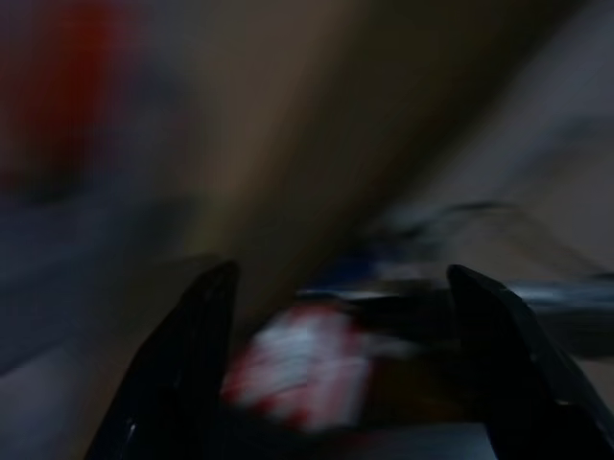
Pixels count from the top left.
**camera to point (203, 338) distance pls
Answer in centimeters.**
Somewhere near 8.0 cm.

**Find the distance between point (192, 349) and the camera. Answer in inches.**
Close to 2.9 in.

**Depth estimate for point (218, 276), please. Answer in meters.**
Looks like 0.099 m.

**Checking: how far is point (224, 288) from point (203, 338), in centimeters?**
I'd say 1.9 cm.

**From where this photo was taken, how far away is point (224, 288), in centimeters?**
It's 9.7 cm away.

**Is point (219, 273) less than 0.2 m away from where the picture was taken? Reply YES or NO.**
YES

